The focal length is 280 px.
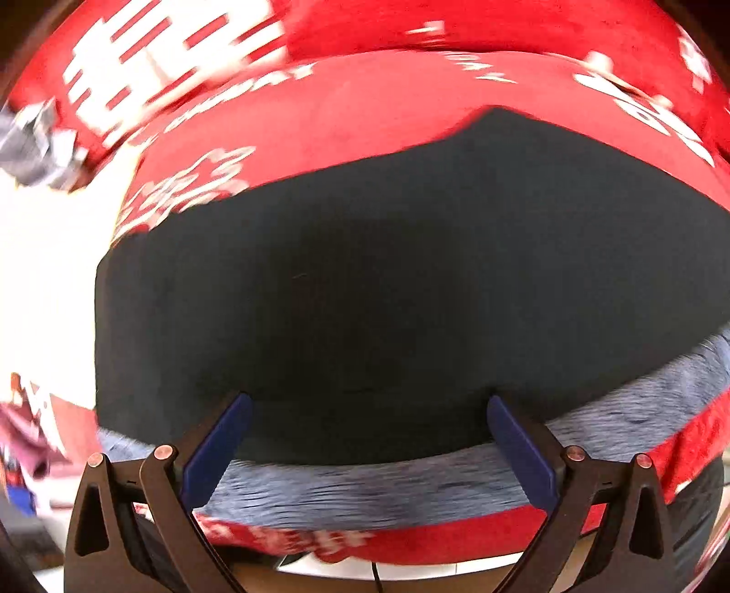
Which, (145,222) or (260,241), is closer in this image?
(260,241)

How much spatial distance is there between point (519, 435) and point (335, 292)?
95 mm

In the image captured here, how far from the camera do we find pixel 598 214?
0.109 m

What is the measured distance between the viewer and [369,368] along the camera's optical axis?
0.116m

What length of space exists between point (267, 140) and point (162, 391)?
0.739ft

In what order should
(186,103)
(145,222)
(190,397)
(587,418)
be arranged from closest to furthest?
(587,418), (190,397), (145,222), (186,103)

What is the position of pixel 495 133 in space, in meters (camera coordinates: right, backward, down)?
(0.074, -0.128, -0.103)

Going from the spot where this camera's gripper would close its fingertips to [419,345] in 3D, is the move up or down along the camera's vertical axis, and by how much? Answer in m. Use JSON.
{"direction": "up", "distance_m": 0.021}

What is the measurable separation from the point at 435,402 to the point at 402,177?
111mm

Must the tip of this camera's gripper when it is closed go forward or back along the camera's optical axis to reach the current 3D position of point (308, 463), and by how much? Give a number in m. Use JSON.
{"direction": "back", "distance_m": 0.020}

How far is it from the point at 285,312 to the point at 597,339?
0.151m

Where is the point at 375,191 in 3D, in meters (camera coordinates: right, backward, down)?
(0.004, -0.136, -0.061)

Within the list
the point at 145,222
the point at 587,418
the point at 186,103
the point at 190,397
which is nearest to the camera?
the point at 587,418

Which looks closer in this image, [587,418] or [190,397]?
[587,418]

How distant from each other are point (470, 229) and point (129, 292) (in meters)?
0.208

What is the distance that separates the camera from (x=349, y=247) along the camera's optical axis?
13.0cm

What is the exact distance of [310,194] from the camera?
0.142m

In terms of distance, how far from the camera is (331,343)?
0.397 feet

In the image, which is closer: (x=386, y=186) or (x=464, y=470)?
(x=464, y=470)

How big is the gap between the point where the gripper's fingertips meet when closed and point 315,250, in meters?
0.069

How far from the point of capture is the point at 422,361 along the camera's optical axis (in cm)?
11.4

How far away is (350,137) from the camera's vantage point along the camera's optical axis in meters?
0.199

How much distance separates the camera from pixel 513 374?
10.7cm

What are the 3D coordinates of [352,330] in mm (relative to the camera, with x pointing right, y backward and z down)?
(-6, -121, 8)

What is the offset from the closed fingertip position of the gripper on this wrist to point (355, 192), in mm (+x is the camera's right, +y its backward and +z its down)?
(-6, -7, -96)

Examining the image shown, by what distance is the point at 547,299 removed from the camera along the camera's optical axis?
0.109 m

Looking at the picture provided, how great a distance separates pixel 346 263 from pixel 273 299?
0.126 feet
